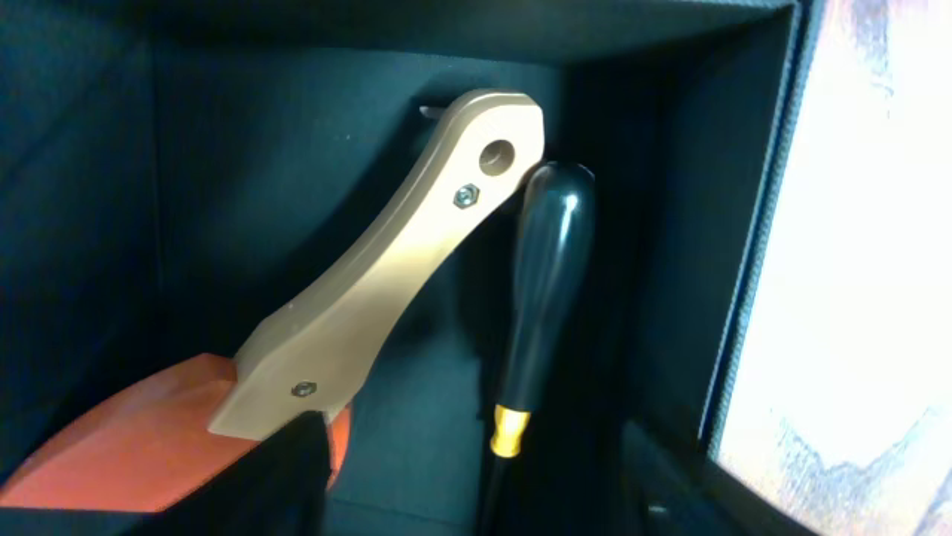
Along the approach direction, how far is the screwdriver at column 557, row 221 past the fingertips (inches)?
1.9 in
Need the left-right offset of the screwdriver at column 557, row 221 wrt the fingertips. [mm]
right: 21 mm
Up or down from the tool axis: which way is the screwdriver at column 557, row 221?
up
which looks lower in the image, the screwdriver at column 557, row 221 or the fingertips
the fingertips
